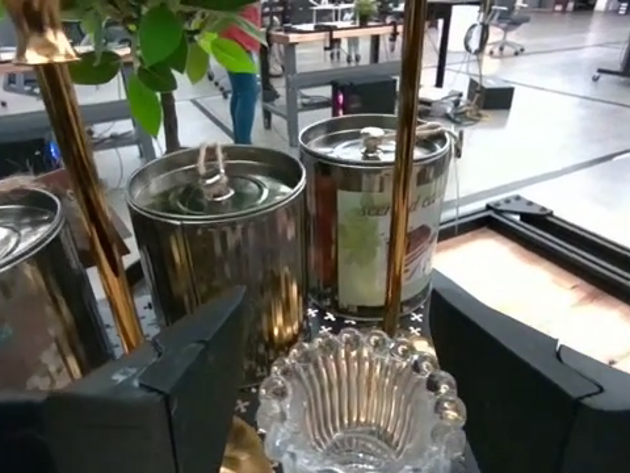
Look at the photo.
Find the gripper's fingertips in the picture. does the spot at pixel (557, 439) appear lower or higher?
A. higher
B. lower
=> B
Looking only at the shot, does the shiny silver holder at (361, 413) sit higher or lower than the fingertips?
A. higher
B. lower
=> B
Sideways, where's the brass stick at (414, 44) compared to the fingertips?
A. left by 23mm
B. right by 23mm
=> B
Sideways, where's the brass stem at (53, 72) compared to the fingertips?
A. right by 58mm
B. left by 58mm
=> B
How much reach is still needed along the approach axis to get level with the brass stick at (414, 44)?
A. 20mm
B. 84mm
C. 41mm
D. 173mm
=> C
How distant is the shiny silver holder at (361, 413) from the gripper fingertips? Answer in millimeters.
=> 27mm.
